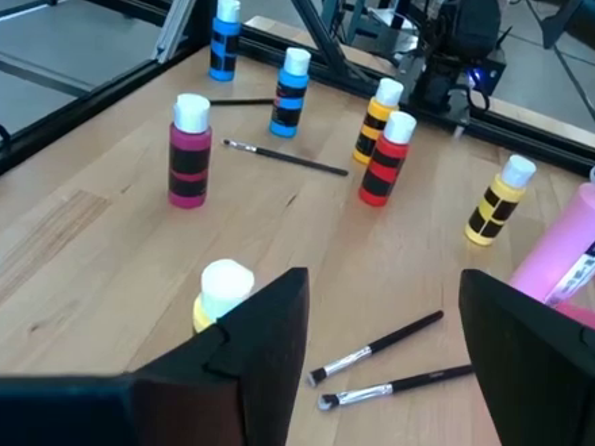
If the pink black-banded bottle seen at <189, 129> gets towed away from the middle of the image, which side goes first, right or left? Left.
If the yellow bottle seen at <505, 191> is pushed straight away from the pink black-banded bottle seen at <189, 129>, which way does the yellow bottle seen at <505, 191> slide in the image, left or right? Right.
